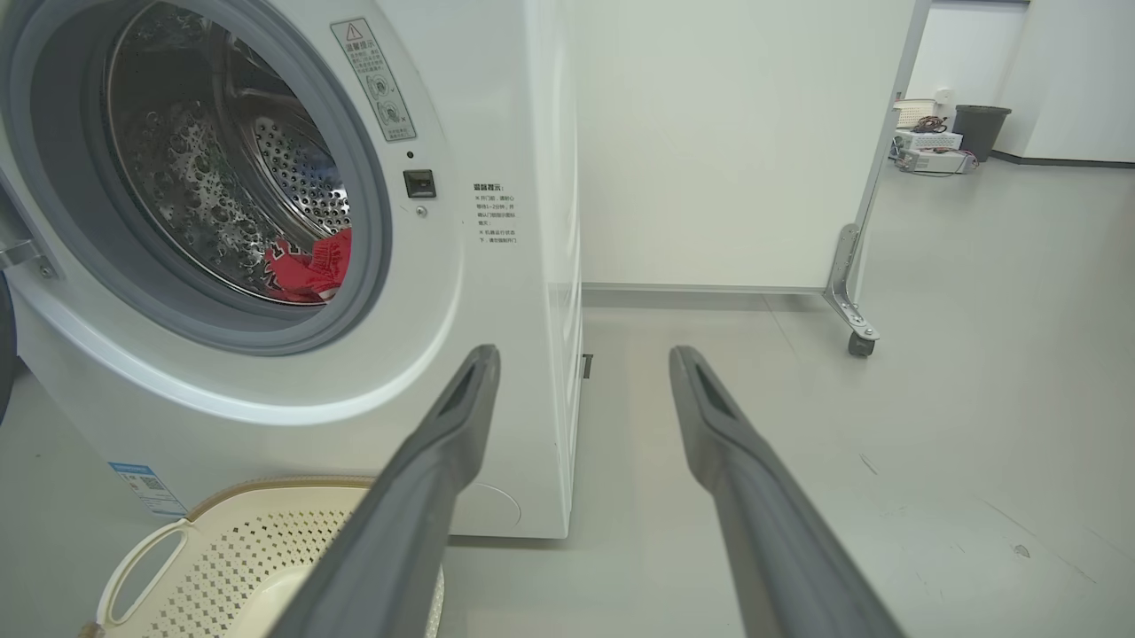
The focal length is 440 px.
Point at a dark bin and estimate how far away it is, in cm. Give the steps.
Location: (980, 132)
Opposite edges: (955, 118), (996, 137)
Span in pixels = sqrt((996 - 955)**2 + (137 - 118)**2) = 45 px
Real span ~ 22.2 cm
Depth = focal length * real span / span in pixels = 440 * 22.2 / 45 = 217.1 cm
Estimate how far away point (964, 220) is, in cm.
152.0
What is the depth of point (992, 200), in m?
1.694
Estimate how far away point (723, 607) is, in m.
0.481
